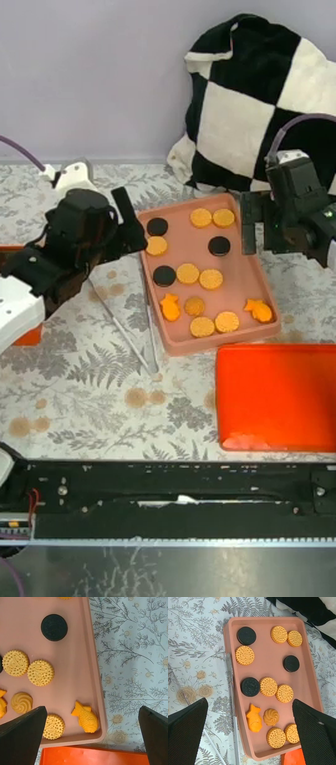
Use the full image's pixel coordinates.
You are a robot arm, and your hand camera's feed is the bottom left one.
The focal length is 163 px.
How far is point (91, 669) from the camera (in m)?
0.302
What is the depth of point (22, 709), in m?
0.300
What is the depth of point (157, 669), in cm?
31.6
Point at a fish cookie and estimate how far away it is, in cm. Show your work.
Position in the image: (86, 717)
Edge pixels: (75, 703), (96, 730)
Span in the image = √((96 − 75)² + (730 − 703)²) = 34 px
Actual span ≈ 6.3 cm
Distance = focal length × actual span / span in the image = 163 × 6.3 / 34 = 30.2 cm
